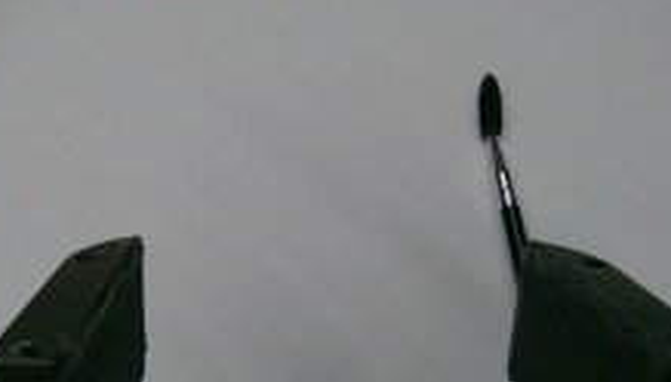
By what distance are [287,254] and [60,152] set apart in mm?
98

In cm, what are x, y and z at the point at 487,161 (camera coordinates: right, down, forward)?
(4.9, -0.9, 22.5)

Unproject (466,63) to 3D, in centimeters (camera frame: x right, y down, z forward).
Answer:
(4.6, -4.6, 25.2)

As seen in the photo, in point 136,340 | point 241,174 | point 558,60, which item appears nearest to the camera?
point 136,340

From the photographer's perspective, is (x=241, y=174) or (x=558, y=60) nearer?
(x=241, y=174)

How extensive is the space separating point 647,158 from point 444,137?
6.3cm

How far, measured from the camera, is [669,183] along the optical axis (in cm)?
21.6

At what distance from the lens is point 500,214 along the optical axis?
0.21 metres

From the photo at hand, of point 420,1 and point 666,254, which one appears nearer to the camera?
point 666,254

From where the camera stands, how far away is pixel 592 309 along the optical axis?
0.09m

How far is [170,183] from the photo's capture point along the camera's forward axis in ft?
0.75

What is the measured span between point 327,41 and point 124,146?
0.09 meters

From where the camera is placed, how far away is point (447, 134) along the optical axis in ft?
0.76

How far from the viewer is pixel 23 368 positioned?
0.06 meters

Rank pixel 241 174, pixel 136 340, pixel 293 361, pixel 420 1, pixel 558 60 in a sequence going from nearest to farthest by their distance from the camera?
1. pixel 136 340
2. pixel 293 361
3. pixel 241 174
4. pixel 558 60
5. pixel 420 1

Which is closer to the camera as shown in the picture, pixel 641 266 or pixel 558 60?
pixel 641 266

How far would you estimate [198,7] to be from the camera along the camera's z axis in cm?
28.1

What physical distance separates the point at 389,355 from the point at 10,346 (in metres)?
0.13

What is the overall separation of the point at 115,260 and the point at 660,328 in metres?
0.07

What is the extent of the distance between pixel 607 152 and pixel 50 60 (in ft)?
0.70

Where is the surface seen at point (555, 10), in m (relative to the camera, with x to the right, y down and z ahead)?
(0.081, -0.067, 0.265)

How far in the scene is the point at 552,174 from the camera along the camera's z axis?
221 millimetres

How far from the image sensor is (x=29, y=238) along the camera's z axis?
0.713 ft
